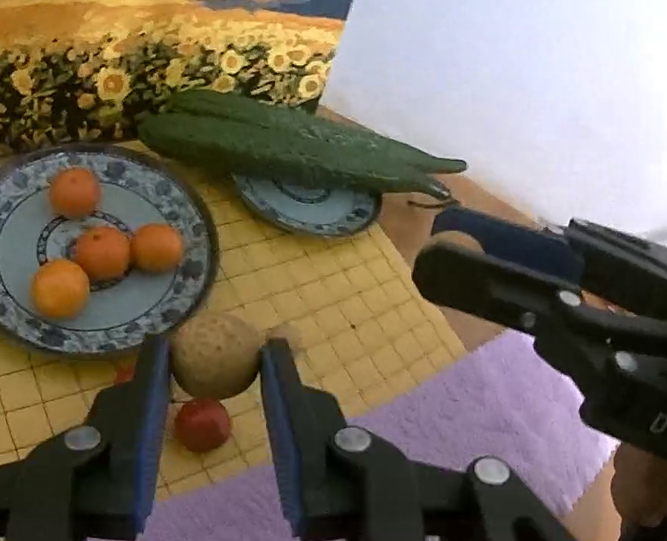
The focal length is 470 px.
Checking: how far is the yellow mat seen at (328, 291) from my camera right now? Answer in a sentence.

That's 0.347 m.

Checking: how far is the brown fruit seen at (217, 355) from my camera right now? Answer in a sentence.

That's 0.113 m.

Checking: how far is pixel (165, 32) from my camera right now? Answer in a sentence.

That's 0.300 m.

Checking: how far is pixel (474, 385) from my camera right now? Answer in a sentence.

That's 0.349 m.

Checking: how far is pixel (75, 156) from my camera right now? Answer in a sentence.

That's 0.297 m.

Checking: how far is pixel (591, 73) from my camera right now? Answer in a sentence.

That's 0.413 m.

Depth estimate for pixel (103, 327), please. Tell me briefly.

Estimated at 0.247 m.

What's the camera's distance to pixel (221, 124)? Tell me briefly.

Roughly 0.325 m from the viewpoint.

